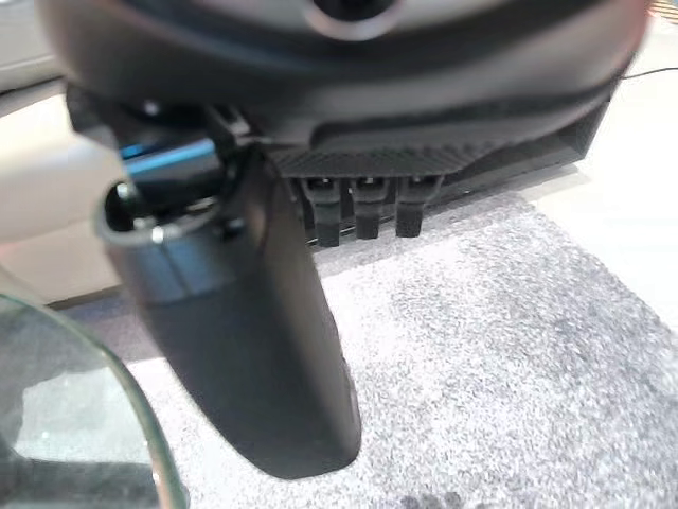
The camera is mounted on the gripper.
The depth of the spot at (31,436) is 16.0 cm.
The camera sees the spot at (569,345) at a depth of 44.0 cm.
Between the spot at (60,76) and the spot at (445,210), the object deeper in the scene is the spot at (445,210).
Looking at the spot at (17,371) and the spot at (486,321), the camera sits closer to the spot at (17,371).
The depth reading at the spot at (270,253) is 6.5 cm.
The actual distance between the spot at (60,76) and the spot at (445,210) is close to 64.2 cm.
